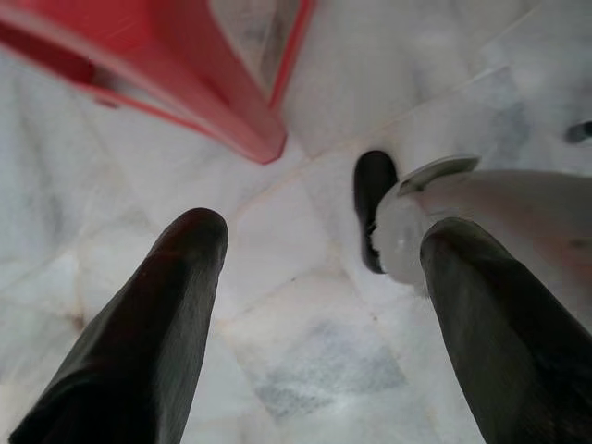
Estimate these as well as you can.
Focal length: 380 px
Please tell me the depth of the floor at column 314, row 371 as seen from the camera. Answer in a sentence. The camera is separated from the floor at column 314, row 371 by 63.7 centimeters.
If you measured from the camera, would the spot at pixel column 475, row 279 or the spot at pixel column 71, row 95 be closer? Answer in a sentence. Of the spot at pixel column 475, row 279 and the spot at pixel column 71, row 95, the camera is closer to the spot at pixel column 475, row 279.
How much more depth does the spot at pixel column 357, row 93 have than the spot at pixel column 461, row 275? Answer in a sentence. In this image, the spot at pixel column 357, row 93 is behind the spot at pixel column 461, row 275 by roughly 49.6 centimeters.
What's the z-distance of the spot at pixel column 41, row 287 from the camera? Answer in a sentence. From where the picture was taken, the spot at pixel column 41, row 287 is about 67.3 centimeters away.
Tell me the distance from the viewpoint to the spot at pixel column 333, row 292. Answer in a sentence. The spot at pixel column 333, row 292 has a depth from the camera of 61.6 centimeters.
